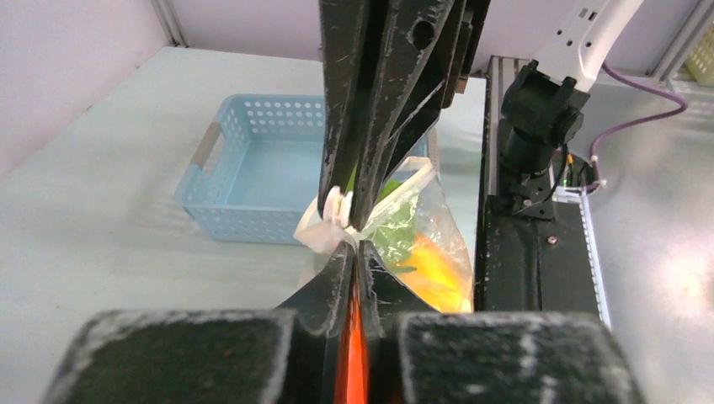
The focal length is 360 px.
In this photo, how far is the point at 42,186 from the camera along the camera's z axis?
537mm

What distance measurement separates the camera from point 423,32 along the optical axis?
5.00 inches

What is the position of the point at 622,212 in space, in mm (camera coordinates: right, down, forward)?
(343, 13, 468)

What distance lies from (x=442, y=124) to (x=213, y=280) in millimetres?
418

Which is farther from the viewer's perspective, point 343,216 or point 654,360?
point 654,360

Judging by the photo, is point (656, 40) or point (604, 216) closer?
point (604, 216)

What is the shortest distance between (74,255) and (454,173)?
1.697ft

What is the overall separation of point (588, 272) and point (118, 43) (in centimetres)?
89.8

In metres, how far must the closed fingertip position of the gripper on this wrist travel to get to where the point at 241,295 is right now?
0.308

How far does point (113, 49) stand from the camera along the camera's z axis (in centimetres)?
70.9

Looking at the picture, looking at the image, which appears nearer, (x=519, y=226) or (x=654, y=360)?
(x=654, y=360)

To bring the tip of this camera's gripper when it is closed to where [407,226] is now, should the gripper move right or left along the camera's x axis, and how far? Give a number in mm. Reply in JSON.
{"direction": "right", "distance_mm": 30}

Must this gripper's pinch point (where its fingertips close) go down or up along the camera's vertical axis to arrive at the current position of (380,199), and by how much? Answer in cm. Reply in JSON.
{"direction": "up", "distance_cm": 2.1}

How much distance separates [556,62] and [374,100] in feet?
1.162

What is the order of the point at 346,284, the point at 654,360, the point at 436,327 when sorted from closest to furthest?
the point at 436,327
the point at 346,284
the point at 654,360

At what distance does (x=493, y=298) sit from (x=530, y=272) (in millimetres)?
58

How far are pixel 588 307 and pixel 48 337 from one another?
582 millimetres

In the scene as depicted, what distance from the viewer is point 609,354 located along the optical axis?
0.105ft

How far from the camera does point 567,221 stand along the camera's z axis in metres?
0.456

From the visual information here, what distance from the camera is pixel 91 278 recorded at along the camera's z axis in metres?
0.433

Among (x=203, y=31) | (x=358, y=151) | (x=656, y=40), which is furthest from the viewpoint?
(x=203, y=31)

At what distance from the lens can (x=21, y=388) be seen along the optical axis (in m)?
0.356

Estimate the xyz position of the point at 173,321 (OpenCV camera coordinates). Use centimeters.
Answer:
(-1.7, 1.1, 3.4)

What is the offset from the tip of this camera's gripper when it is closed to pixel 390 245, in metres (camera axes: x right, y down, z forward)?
(0.019, 0.005, 0.054)

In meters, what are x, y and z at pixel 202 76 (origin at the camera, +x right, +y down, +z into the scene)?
(-0.316, -0.254, 0.725)

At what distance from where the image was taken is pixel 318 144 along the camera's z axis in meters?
0.570

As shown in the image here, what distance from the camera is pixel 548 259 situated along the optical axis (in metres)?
0.423
